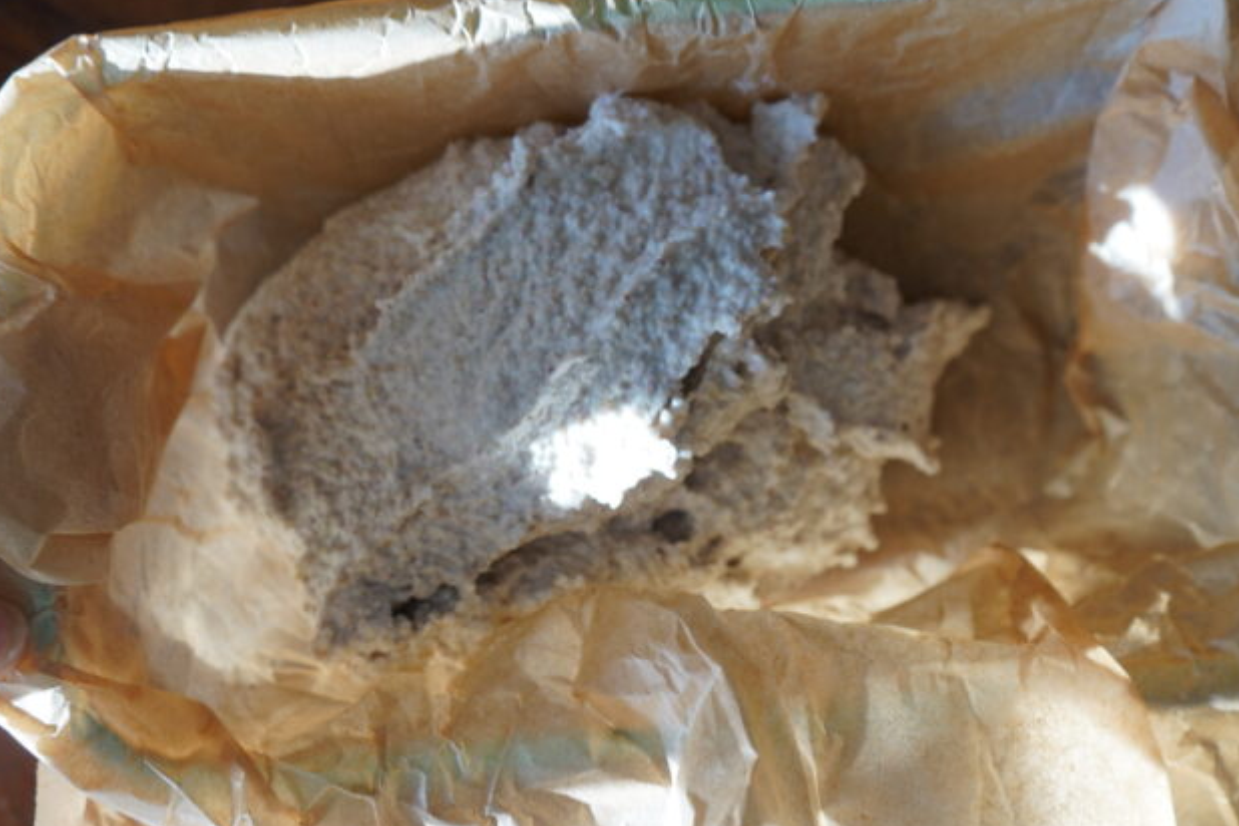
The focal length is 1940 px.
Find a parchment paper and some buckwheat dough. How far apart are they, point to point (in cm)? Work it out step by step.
Parchment paper: at (620, 740), depth ≈ 30.5 cm
Buckwheat dough: at (580, 373), depth ≈ 33.3 cm
Difference across the image ≈ 5.9 cm
Depth difference = 33.3 - 30.5 = 2.8 cm
Distance = √(difference across the image² + depth difference²) = √(5.9² + 2.8²) = 6.5 cm
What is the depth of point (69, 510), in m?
0.316
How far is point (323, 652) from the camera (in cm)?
34.9
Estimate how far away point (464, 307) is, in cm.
33.6
